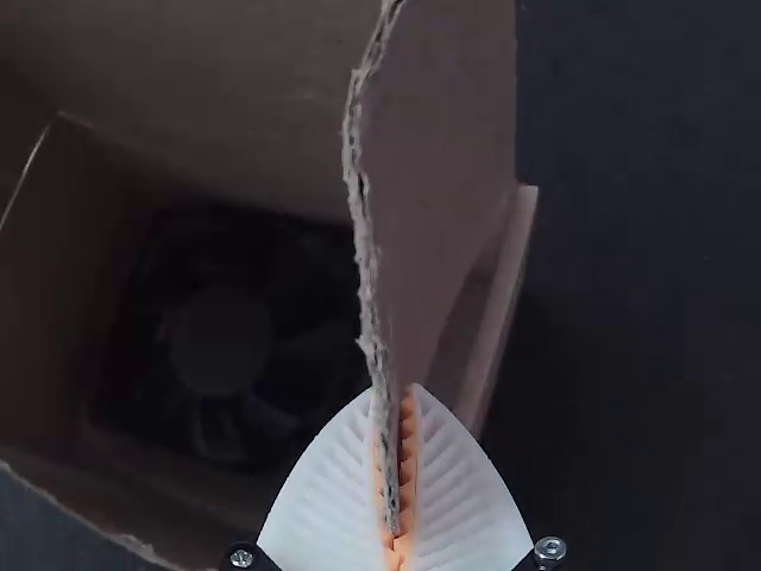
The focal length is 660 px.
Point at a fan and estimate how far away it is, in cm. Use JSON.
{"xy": [233, 356], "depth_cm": 25.1}
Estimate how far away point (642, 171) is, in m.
0.245
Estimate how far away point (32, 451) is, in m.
0.229
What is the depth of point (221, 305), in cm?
25.5
